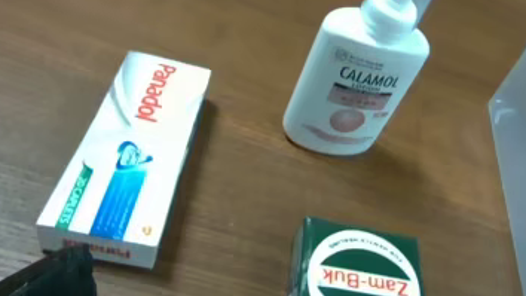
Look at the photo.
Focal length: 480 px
For a person standing where the camera is and facing the same way, which hand, right or left, is nearer to the small white bottle near <369, 52>? right
Suppose a fan blew on the small white bottle near <369, 52> from the side that faces the centre of the picture. Which way would it get pushed, left or right? right
